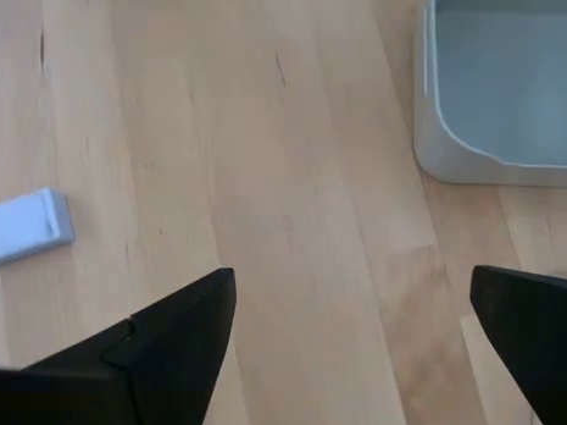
Query: On which side, left or right, of the fingers is the white block at pixel column 21, row 226?
Result: left
Query: Would moving the gripper 12 inches in its pointing direction leave it still before the white block at pixel column 21, row 226? True or false?
Result: false
